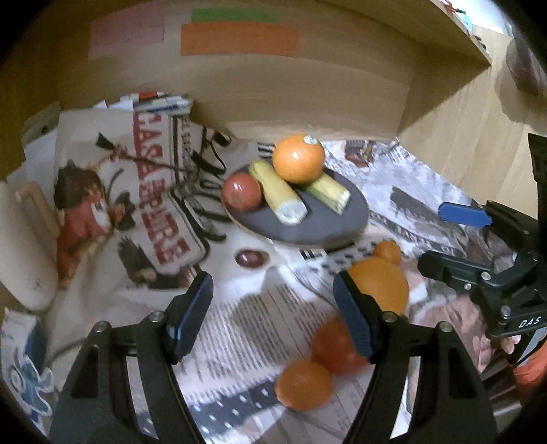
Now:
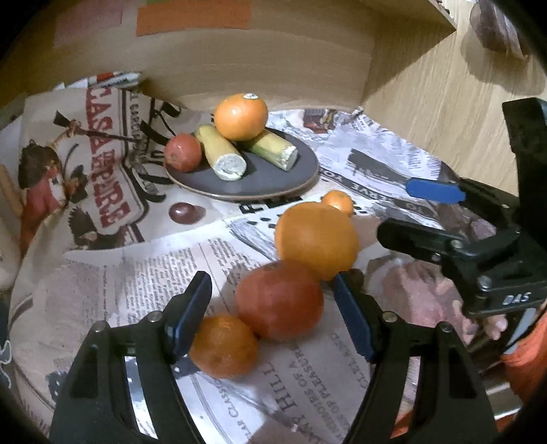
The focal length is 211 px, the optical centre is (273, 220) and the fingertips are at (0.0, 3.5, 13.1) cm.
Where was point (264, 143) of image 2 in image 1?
[320, 186]
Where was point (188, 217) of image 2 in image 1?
[255, 263]
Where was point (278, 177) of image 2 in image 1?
[333, 221]
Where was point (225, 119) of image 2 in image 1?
[285, 161]
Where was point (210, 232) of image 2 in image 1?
[276, 279]
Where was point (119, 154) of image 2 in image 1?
[169, 184]
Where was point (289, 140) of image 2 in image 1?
[340, 182]
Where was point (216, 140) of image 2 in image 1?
[276, 182]
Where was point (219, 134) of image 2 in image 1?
[278, 175]
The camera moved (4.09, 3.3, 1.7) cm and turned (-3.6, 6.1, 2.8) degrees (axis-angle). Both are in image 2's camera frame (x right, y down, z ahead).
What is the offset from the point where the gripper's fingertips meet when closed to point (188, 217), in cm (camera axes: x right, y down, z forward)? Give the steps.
In image 1: (255, 263)
Lens distortion: too large to triangulate
Depth ≈ 17.7 cm
Right of the camera ≈ -7.6 cm
Down from the camera ≈ -0.2 cm
From the fingertips = (right, down, depth) - fingertips = (-7.6, -0.2, 17.7) - (0.0, 3.5, 13.1) = (-7.6, -3.7, 4.6) cm
Between the fingers? no
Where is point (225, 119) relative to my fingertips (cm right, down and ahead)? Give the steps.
In image 1: (285, 161)
Lens distortion: too large to triangulate
Depth ≈ 21.4 cm
Right of the camera ≈ -5.5 cm
Down from the camera ≈ -11.4 cm
From the fingertips = (right, down, depth) - fingertips = (-5.5, -11.4, 21.4) - (0.0, 3.5, 13.1) = (-5.5, -14.9, 8.3) cm
Between the fingers? no
